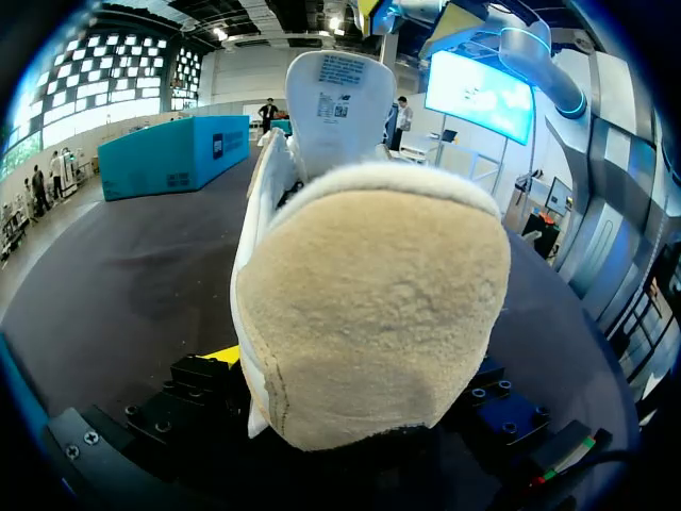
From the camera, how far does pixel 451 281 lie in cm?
4.2

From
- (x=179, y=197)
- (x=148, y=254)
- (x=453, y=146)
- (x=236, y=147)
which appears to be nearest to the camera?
(x=148, y=254)

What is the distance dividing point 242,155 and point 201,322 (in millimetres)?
583

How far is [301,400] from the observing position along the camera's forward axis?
0.151 ft

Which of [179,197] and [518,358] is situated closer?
[518,358]

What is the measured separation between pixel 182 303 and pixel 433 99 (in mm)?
2154

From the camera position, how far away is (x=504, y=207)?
2622 millimetres

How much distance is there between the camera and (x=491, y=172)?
2472 millimetres

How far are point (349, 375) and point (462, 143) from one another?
409.8 cm

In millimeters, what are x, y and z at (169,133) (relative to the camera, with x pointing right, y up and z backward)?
(-295, 223, -262)

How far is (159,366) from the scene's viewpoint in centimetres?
9.5

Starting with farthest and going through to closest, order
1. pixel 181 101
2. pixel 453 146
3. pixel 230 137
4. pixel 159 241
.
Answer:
pixel 181 101 > pixel 453 146 > pixel 230 137 > pixel 159 241

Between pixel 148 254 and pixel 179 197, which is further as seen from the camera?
pixel 179 197

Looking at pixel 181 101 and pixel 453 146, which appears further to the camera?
pixel 181 101

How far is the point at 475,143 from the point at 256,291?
3.901m

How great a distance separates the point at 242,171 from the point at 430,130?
158.62 inches

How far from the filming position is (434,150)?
3241mm

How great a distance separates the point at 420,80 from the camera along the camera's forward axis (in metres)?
3.611

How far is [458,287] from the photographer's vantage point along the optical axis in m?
0.042

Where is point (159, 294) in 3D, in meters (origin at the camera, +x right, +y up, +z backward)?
(-0.149, -0.028, -0.142)

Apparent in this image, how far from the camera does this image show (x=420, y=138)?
317.2 centimetres

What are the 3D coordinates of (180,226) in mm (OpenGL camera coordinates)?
(-202, 44, -234)

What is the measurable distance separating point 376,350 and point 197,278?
0.585ft
